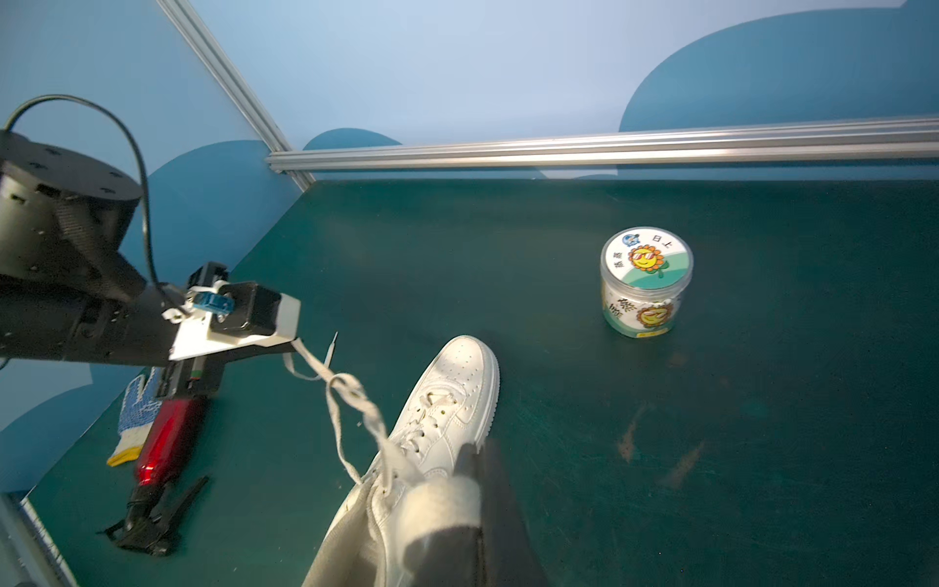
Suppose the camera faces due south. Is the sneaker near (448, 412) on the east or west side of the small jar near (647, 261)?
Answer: East
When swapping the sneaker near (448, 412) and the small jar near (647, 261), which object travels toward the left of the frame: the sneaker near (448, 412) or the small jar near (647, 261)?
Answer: The small jar
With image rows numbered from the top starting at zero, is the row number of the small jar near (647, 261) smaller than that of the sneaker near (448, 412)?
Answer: Yes
